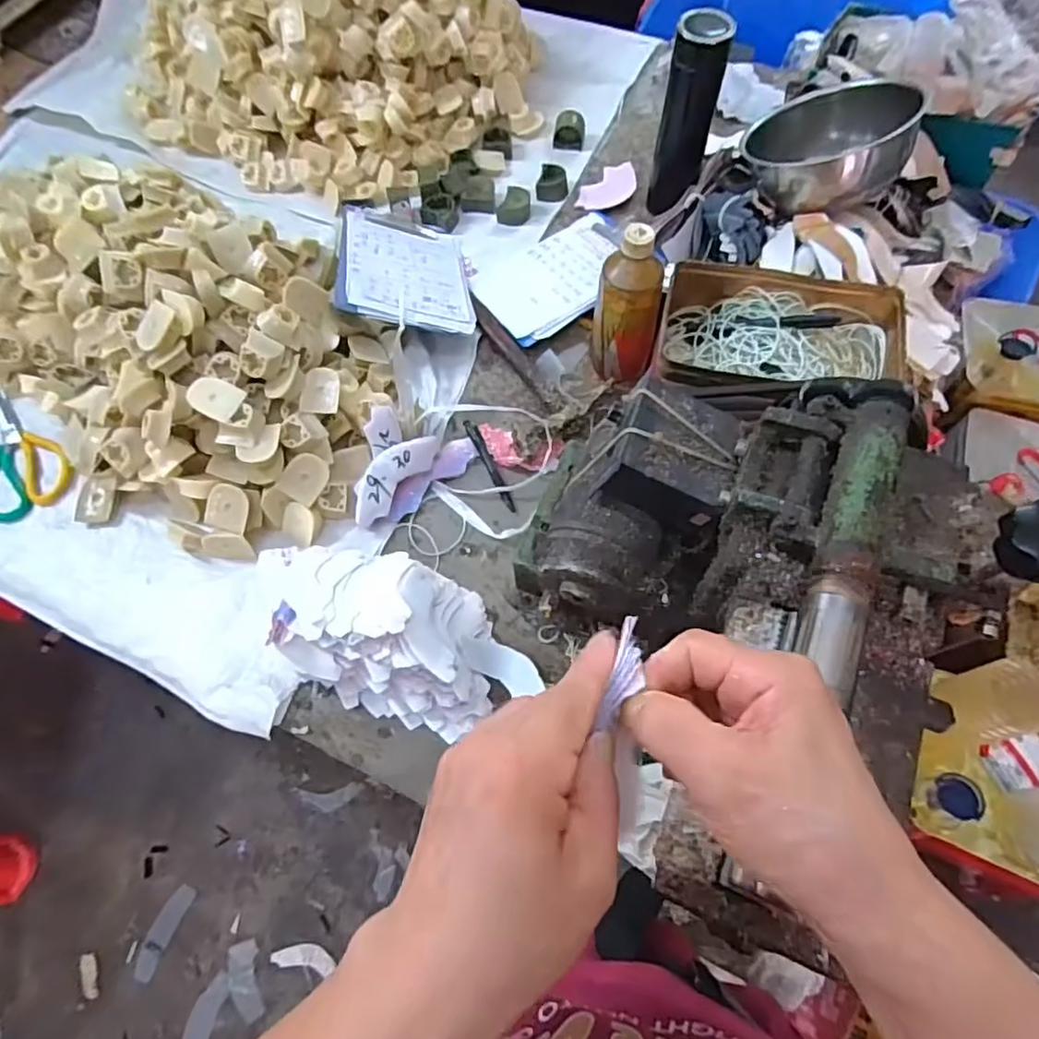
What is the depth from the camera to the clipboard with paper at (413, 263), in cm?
77.3
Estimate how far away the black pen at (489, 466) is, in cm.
70.0
